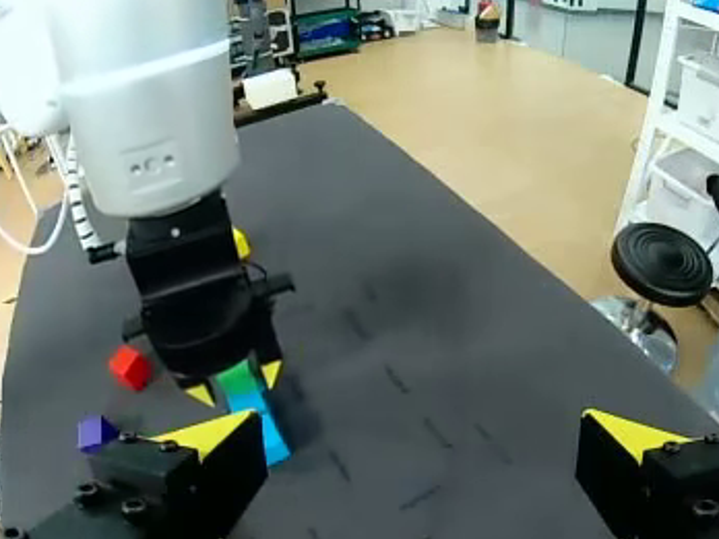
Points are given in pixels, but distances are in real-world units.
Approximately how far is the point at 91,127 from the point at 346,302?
0.328 meters

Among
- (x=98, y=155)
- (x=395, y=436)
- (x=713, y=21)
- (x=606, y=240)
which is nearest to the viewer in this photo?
(x=98, y=155)

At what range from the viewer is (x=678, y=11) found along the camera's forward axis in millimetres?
887

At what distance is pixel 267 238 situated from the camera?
56.0 cm

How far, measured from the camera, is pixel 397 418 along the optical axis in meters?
0.358

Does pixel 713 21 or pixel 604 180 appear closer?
pixel 713 21

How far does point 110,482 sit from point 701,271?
1.242 m

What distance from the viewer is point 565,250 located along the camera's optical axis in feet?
5.095

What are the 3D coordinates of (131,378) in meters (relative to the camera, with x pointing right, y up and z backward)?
(-0.236, -0.109, -0.392)

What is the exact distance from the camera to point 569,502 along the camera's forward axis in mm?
275

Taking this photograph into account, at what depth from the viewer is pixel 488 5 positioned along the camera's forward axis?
3.551 m

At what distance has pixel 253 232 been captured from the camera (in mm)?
574

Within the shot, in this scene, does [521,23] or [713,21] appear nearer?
[713,21]

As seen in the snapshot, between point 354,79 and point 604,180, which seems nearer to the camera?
point 604,180

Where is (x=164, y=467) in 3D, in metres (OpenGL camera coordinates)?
(-0.038, -0.037, -0.071)

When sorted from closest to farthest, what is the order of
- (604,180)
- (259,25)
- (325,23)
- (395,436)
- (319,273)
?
(395,436) → (319,273) → (604,180) → (259,25) → (325,23)

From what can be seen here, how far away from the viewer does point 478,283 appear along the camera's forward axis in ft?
1.512

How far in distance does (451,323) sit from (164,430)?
30.4 centimetres

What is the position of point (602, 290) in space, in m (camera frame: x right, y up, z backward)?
(0.858, -0.077, -1.385)

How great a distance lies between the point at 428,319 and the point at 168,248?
275 millimetres

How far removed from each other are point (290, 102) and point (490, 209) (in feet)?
4.445

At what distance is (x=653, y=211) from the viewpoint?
1.305 m

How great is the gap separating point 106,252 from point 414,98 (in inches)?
108.42
